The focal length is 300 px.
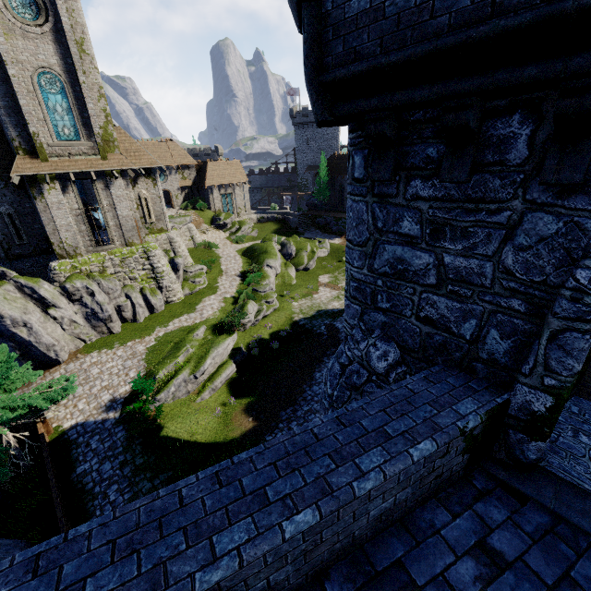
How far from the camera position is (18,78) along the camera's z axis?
16859mm

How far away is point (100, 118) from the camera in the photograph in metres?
20.2

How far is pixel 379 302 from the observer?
16.9ft

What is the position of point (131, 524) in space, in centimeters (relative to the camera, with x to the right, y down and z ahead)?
(-151, 210, 272)

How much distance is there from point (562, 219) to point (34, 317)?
2484cm

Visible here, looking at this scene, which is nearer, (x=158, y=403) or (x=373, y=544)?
(x=373, y=544)

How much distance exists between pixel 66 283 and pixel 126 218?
6.22 m

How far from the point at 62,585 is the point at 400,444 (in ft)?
10.6

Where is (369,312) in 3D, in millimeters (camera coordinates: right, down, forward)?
(1356, 312, 5391)

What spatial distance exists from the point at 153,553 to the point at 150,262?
24580 millimetres

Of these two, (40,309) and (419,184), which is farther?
(40,309)

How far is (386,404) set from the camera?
3.87 metres

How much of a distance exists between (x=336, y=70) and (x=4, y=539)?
18.9 m

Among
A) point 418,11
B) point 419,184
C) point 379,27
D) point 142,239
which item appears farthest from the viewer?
point 142,239

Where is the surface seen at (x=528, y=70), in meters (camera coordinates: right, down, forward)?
(2.05, -1.97, 2.59)

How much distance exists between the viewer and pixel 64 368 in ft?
62.1

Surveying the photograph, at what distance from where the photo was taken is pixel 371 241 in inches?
192

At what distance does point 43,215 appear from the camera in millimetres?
19578

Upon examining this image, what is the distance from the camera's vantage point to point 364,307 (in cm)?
545

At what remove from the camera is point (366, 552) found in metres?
3.29

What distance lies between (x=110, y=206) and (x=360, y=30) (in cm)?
2372

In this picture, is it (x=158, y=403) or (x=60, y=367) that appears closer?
(x=158, y=403)

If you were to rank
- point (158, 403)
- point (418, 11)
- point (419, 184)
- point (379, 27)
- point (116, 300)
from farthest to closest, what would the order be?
point (116, 300) → point (158, 403) → point (419, 184) → point (379, 27) → point (418, 11)
